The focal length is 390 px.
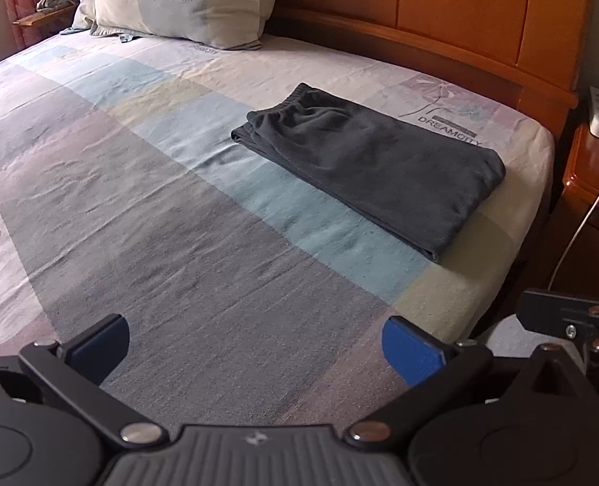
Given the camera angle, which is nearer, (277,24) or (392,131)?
(392,131)

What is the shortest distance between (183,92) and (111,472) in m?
0.69

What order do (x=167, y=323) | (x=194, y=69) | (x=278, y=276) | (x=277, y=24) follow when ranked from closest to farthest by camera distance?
(x=167, y=323)
(x=278, y=276)
(x=194, y=69)
(x=277, y=24)

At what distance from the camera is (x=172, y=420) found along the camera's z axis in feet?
0.87

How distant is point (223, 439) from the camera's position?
6.0 cm

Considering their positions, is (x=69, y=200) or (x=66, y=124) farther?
(x=66, y=124)

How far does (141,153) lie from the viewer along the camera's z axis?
50.9 centimetres

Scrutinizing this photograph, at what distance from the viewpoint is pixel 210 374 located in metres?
0.29

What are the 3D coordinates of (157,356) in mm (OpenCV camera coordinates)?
(-117, 96, 302)

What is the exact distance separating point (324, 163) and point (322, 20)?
52.1 cm

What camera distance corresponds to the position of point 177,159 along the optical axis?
1.623 feet

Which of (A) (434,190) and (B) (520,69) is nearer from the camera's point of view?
(A) (434,190)

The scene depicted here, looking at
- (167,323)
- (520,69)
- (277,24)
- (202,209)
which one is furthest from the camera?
(277,24)

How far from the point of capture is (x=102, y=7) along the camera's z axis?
913mm

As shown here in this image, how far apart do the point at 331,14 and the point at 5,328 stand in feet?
2.77

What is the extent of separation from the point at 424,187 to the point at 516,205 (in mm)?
133

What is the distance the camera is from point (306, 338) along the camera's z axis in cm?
31.8

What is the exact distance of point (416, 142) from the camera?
0.47m

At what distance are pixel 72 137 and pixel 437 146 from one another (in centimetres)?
56.0

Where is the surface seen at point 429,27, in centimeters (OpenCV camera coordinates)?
(26.2, -40.8, 63.8)

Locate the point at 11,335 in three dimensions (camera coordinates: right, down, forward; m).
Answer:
(-0.283, 0.097, 0.302)

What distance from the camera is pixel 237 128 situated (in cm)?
52.6

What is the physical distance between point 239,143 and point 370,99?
0.24 meters
